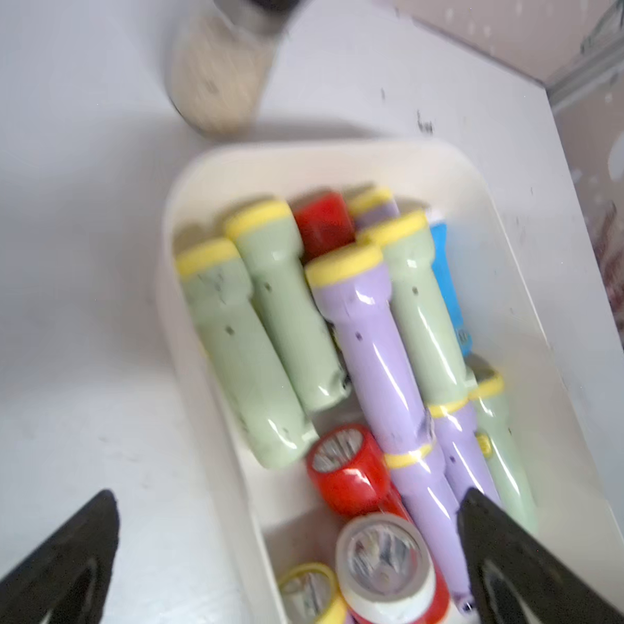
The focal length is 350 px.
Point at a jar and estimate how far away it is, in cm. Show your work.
Position in the image: (215, 80)
Opposite edges: (174, 33), (269, 73)
Apparent span = √((269 − 174)² + (73 − 33)²) = 103 px
Actual span ≈ 6.5 cm
Depth = focal length × actual span ÷ apparent span = 350 × 6.5 ÷ 103 = 22.1 cm
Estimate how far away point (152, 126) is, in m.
0.234
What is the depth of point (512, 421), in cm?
28.3
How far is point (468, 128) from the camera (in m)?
0.434
